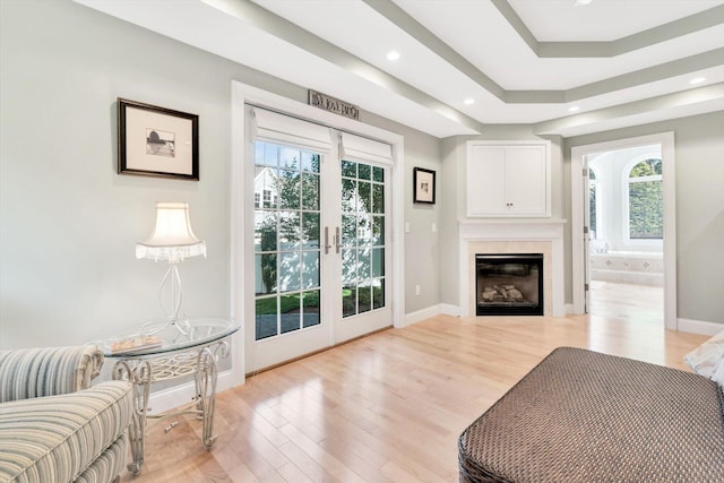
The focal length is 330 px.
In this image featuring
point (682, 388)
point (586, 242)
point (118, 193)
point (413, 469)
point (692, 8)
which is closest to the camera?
point (682, 388)

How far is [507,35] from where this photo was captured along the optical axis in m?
2.49

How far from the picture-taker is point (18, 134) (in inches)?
63.0

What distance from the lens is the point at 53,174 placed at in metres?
1.69

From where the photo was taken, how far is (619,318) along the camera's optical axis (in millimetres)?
4027

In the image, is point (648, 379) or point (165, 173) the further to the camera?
point (165, 173)

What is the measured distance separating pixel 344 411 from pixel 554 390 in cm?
129

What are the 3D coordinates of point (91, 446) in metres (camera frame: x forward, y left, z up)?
(1.08, 0.88, -0.66)

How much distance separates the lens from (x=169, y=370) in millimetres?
1774

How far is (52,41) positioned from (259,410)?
90.0 inches

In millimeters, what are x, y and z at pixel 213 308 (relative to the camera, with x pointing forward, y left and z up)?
(2268, 1014, -455)

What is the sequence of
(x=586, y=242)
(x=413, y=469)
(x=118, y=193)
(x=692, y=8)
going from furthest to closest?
(x=586, y=242) → (x=692, y=8) → (x=118, y=193) → (x=413, y=469)

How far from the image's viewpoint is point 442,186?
435 cm

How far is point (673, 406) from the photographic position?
101 cm

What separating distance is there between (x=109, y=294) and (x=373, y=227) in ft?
7.83

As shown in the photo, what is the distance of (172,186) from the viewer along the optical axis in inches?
82.2

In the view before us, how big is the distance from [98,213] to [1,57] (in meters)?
0.80

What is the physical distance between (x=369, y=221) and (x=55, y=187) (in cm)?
249

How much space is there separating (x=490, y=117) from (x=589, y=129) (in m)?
1.19

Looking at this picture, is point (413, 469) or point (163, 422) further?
point (163, 422)

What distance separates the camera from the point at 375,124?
3.40m

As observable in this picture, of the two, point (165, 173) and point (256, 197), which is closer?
point (165, 173)

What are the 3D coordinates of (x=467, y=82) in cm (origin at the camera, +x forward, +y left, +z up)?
(300, -95, 144)
